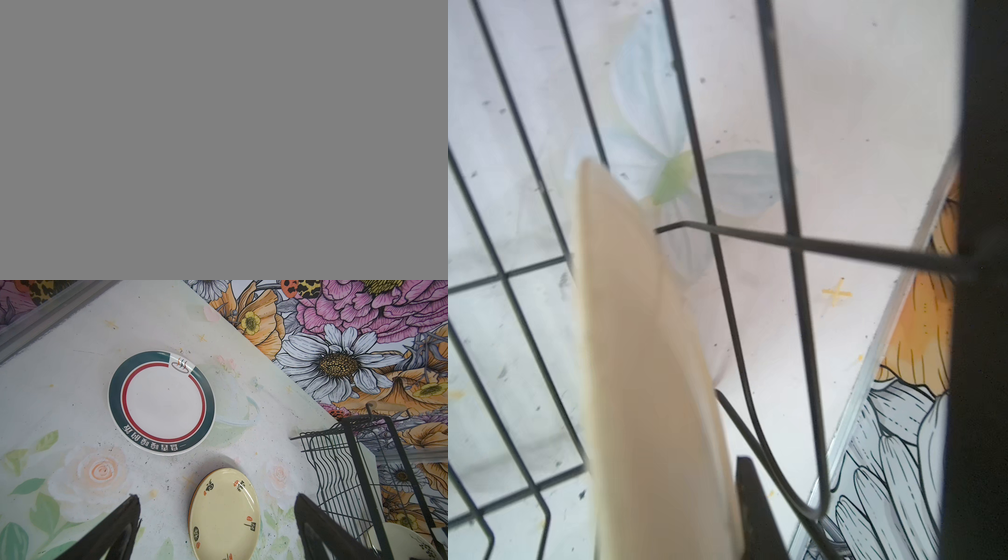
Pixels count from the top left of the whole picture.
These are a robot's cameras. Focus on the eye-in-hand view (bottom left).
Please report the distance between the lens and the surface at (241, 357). Depth: 46.4 centimeters.
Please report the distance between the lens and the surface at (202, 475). Depth: 31.1 centimeters.
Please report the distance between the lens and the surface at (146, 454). Depth: 27.2 centimeters.
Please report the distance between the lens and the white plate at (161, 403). Depth: 28.1 centimeters.
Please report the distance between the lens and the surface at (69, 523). Depth: 20.6 centimeters.
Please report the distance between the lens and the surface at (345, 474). Depth: 56.0 centimeters.
